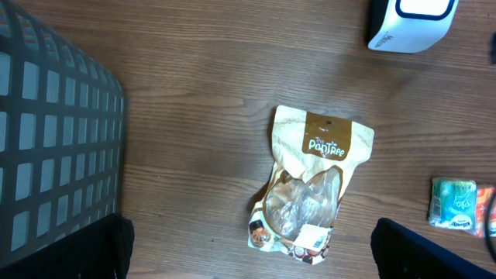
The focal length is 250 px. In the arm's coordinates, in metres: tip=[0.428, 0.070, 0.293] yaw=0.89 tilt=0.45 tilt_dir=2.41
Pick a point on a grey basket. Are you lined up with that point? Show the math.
Grey basket: pixel (64, 103)
Where the gripper would land: (242, 160)
Gap right in the picture ≈ -0.158 m
Gap up in the picture ≈ 0.063 m
Picture right, in the arm's axes = (cos(yaw), sin(yaw)) = (cos(0.89), sin(0.89)) = (0.629, 0.777)
Picture up, in the arm's axes = (-sin(yaw), cos(yaw)) = (-0.777, 0.629)
Move = gap right * picture right + gap up * picture up = -0.158 * (0.629, 0.777) + 0.063 * (-0.777, 0.629) = (-0.148, -0.083) m
New position = tip + move = (0.428, 0.070) + (-0.148, -0.083) = (0.280, -0.013) m
Length of the move = sqrt((-0.148)^2 + (-0.083)^2) = 0.170 m
Lined up (within 0.02 m)? 0.170 >= 0.02, so no
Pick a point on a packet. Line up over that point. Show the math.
Packet: pixel (321, 143)
Where the gripper would land: (242, 160)
Gap right in the picture ≈ 0.108 m
Gap up in the picture ≈ 0.028 m
Picture right, in the arm's axes = (cos(yaw), sin(yaw)) = (cos(0.89), sin(0.89)) = (0.629, 0.777)
Picture up, in the arm's axes = (-sin(yaw), cos(yaw)) = (-0.777, 0.629)
Move = gap right * picture right + gap up * picture up = 0.108 * (0.629, 0.777) + 0.028 * (-0.777, 0.629) = (0.046, 0.102) m
New position = tip + move = (0.428, 0.070) + (0.046, 0.102) = (0.474, 0.172) m
Length of the move = sqrt(0.046^2 + 0.102^2) = 0.112 m
Lined up before moving (within 0.02 m)? 0.112 >= 0.02, so no
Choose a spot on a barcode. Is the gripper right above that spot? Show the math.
Barcode: pixel (318, 244)
Where the gripper would land: (242, 160)
Gap right in the picture ≈ 0.114 m
Gap up in the picture ≈ -0.121 m
Picture right, in the arm's axes = (cos(yaw), sin(yaw)) = (cos(0.89), sin(0.89)) = (0.629, 0.777)
Picture up, in the arm's axes = (-sin(yaw), cos(yaw)) = (-0.777, 0.629)
Move = gap right * picture right + gap up * picture up = 0.114 * (0.629, 0.777) + (-0.121) * (-0.777, 0.629) = (0.166, 0.012) m
New position = tip + move = (0.428, 0.070) + (0.166, 0.012) = (0.594, 0.082) m
Length of the move = sqrt(0.166^2 + 0.012^2) = 0.166 m
Lined up (within 0.02 m)? 0.166 >= 0.02, so no
